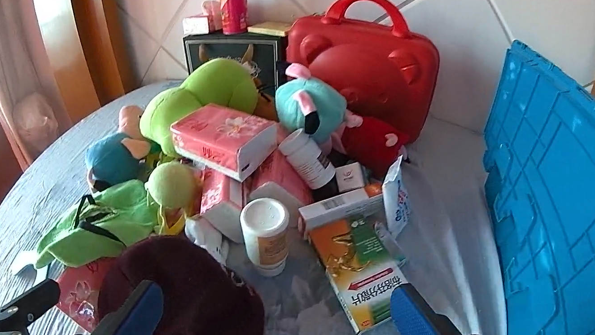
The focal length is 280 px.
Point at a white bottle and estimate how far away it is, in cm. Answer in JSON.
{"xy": [266, 235], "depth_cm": 27.8}
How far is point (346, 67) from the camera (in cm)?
43.5
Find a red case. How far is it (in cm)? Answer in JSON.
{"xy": [365, 66], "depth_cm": 42.1}
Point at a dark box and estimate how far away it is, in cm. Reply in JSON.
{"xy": [229, 50], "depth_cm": 59.1}
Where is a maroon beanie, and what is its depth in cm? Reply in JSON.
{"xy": [185, 318], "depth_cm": 24.9}
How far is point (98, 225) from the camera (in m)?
0.296
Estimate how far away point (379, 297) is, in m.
0.286
